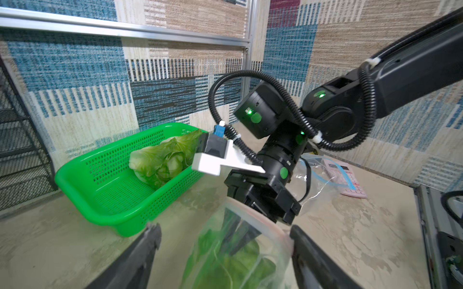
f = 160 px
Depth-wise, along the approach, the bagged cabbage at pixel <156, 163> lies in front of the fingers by 27 cm.
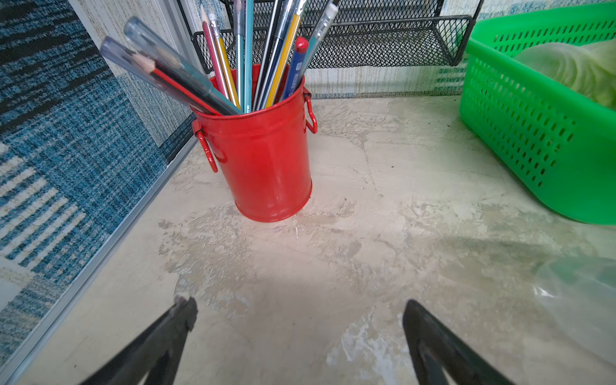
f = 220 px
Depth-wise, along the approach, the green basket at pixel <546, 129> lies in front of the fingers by 11 cm.
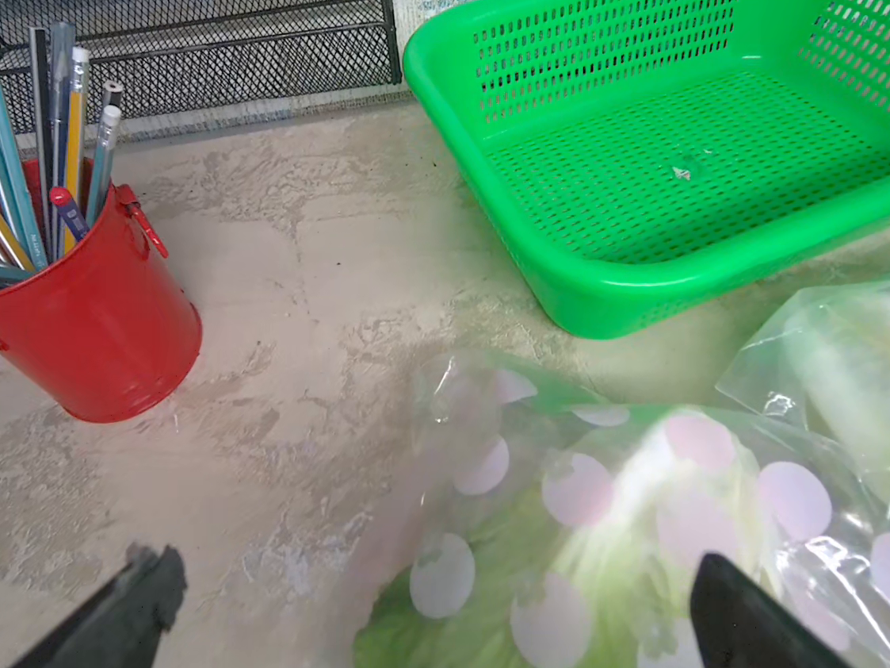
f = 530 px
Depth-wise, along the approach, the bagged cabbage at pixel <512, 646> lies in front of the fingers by 3 cm.
